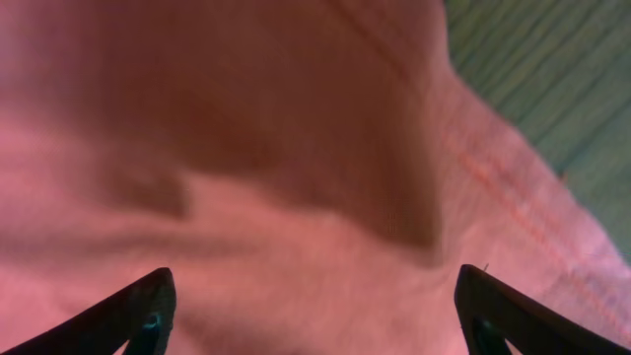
[INFO] measured depth of the cloth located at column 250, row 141: 10.7 centimeters
[INFO] pre-approach fingertip alignment for the cloth: 2.1 centimeters to the left, 3.7 centimeters up
